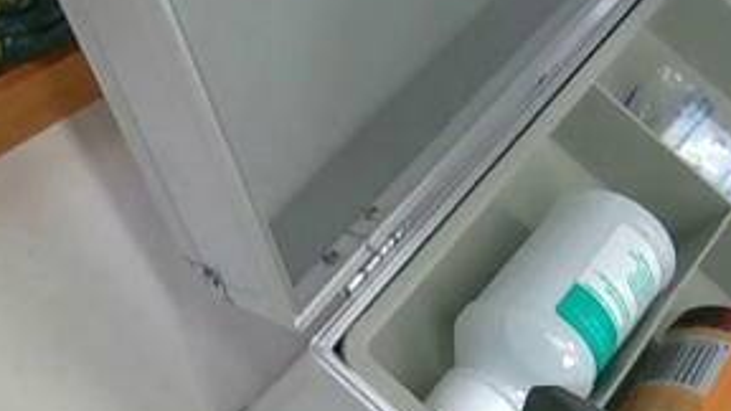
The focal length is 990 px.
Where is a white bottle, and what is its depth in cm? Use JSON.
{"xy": [554, 315], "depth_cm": 29.7}
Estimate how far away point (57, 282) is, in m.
0.39
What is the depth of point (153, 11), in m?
0.22
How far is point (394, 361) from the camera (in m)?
0.33
